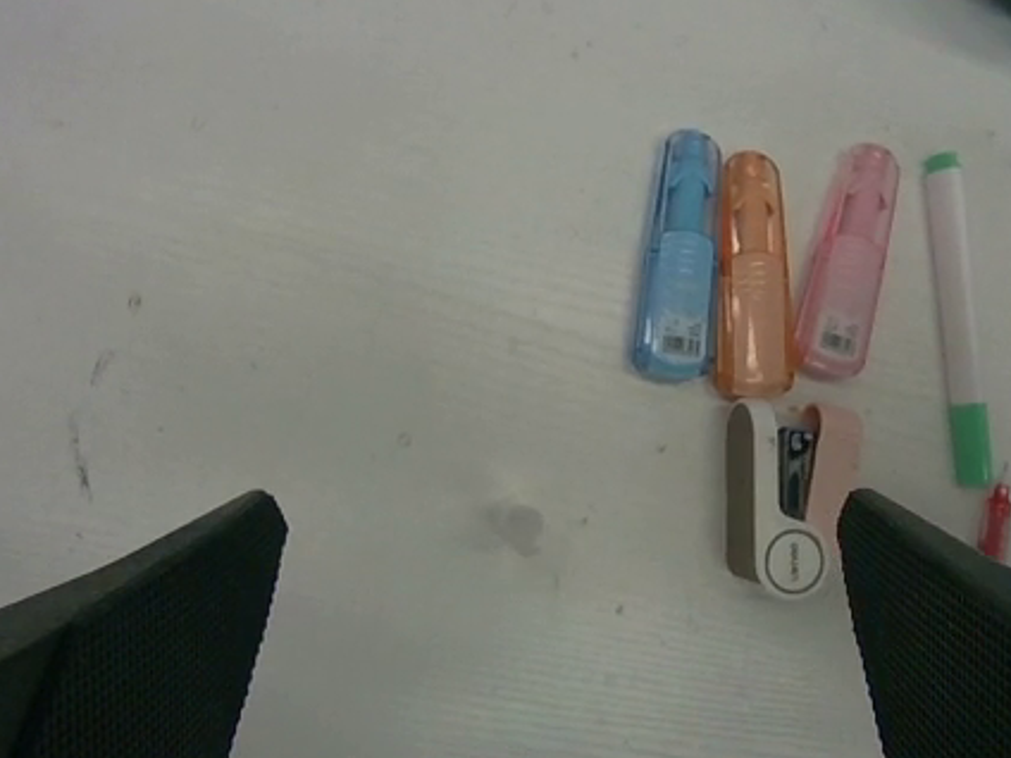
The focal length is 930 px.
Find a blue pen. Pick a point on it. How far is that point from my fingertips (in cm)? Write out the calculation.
Where the fingertips would meet: at (547, 563), depth ≈ 14.8 cm
Blue pen: at (671, 344), depth ≈ 30.6 cm
Forward = object depth − fingertip depth = 30.6 − 14.8 = 15.8 cm
Right of the fingertips ≈ 3.2 cm
Down from the fingertips ≈ -4.6 cm
Total distance = √(forward² + right² + down²) = √(15.8² + 3.2² + (-4.6)²) = 16.8 cm
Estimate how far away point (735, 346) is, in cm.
31.2
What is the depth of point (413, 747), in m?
0.30
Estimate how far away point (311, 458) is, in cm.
29.4
